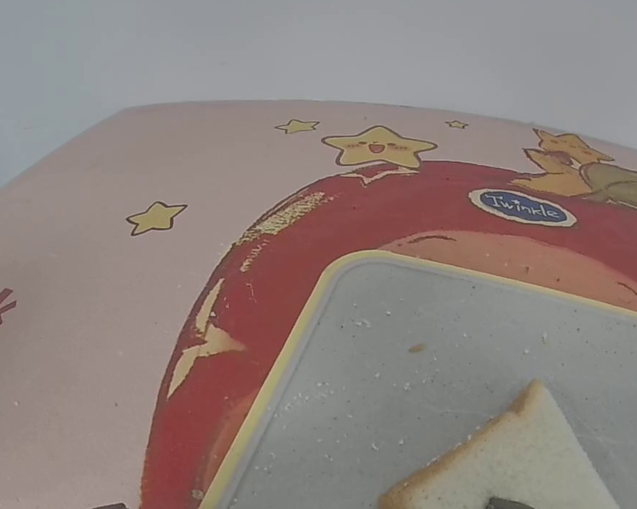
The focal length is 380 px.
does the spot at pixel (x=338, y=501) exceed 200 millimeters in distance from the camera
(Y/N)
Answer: N
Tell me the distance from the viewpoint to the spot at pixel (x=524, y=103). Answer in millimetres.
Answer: The camera is 332 millimeters from the spot at pixel (x=524, y=103).
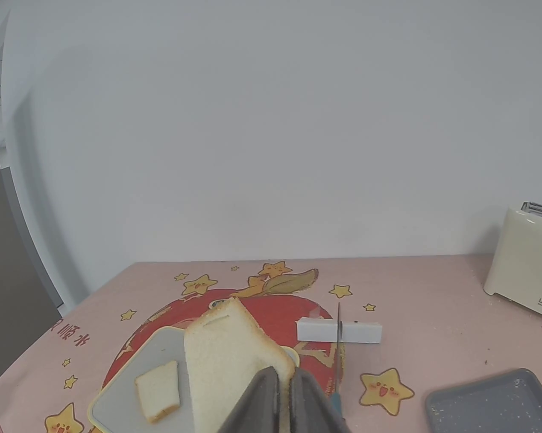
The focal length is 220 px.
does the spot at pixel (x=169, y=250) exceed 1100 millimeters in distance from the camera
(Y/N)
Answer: N
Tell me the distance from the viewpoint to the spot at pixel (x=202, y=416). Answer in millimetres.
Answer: The camera is 65 millimeters from the spot at pixel (x=202, y=416).
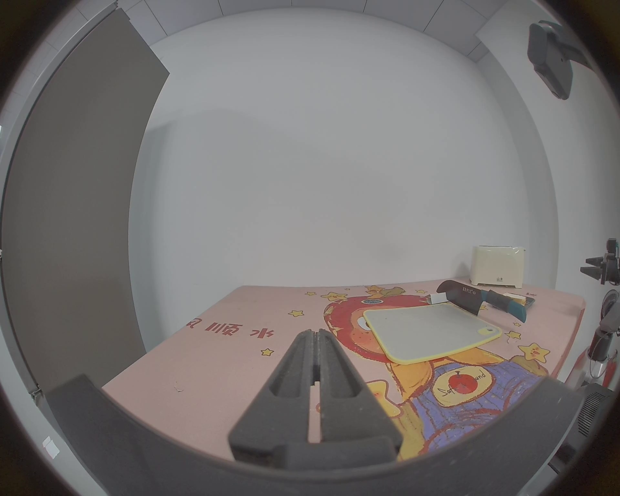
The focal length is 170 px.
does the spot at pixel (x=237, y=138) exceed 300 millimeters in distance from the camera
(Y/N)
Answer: Y
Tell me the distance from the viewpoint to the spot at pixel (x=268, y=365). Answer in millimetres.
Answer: The camera is 202 millimeters from the spot at pixel (x=268, y=365).
